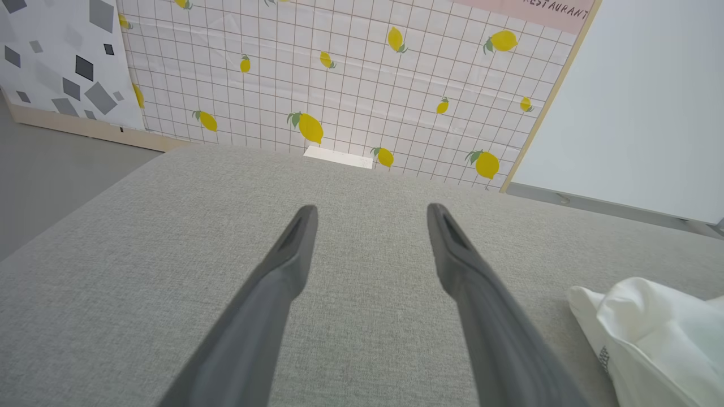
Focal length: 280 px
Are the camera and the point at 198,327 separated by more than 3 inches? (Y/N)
Y
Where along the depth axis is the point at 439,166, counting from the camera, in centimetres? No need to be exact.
93 centimetres
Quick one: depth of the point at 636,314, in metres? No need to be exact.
0.18 metres
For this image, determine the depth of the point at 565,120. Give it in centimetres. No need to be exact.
97 centimetres
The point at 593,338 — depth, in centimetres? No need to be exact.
21 centimetres
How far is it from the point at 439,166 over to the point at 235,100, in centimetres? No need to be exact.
69 centimetres
